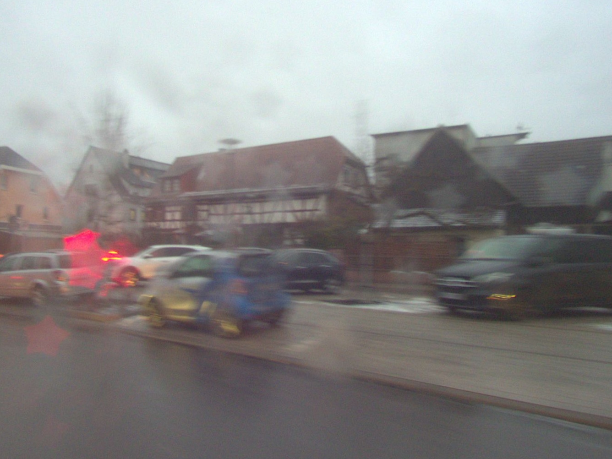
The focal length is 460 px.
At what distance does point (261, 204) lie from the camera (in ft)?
115

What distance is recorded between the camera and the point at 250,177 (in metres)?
37.4

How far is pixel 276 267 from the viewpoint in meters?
8.41

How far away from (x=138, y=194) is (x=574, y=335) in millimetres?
9757

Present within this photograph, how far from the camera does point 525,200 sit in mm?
34382

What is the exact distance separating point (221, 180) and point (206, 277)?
31546 mm

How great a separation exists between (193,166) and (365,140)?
1229 inches

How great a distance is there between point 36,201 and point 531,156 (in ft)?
151

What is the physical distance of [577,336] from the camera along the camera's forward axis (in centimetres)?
772

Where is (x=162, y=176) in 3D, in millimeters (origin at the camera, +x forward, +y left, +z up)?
(40723, 13147, 4711)

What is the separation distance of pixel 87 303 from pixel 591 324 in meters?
10.4

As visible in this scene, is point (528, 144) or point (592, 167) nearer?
point (592, 167)

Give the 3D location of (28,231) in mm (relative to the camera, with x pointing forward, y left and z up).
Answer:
(44169, 28619, -161)

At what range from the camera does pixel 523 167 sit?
3671cm

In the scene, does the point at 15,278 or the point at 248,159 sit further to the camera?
the point at 248,159

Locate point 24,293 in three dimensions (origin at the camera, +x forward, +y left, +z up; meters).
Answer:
(11.68, 7.70, -1.70)

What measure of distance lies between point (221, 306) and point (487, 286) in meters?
5.50

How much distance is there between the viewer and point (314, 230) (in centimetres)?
2676

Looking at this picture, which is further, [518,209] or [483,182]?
[518,209]

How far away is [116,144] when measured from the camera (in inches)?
428

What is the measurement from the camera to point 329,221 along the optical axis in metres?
27.8

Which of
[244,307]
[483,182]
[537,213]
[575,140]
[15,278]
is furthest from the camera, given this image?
[575,140]

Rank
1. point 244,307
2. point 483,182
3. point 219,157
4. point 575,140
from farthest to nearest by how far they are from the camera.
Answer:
point 219,157 → point 575,140 → point 483,182 → point 244,307
